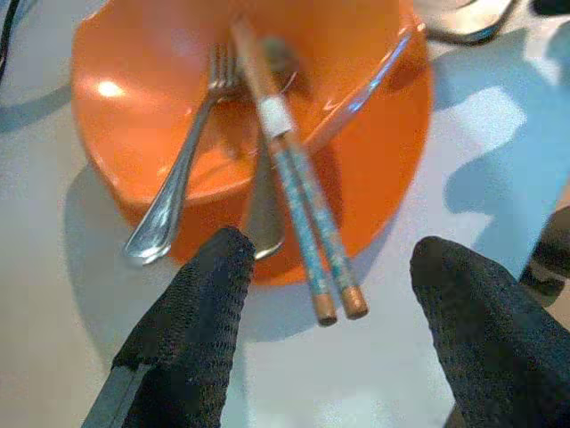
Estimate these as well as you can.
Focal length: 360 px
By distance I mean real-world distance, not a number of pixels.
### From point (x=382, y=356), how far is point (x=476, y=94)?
16.3 centimeters

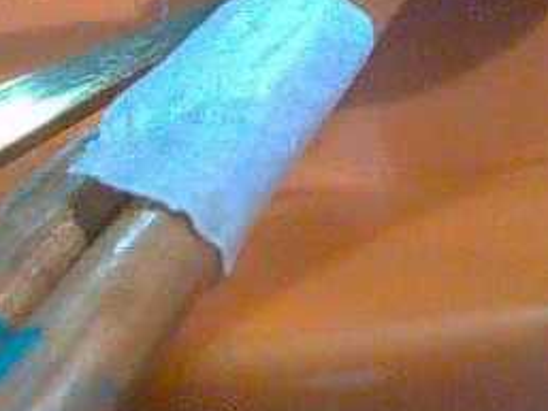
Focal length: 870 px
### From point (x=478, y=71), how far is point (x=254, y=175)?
6.1 centimeters

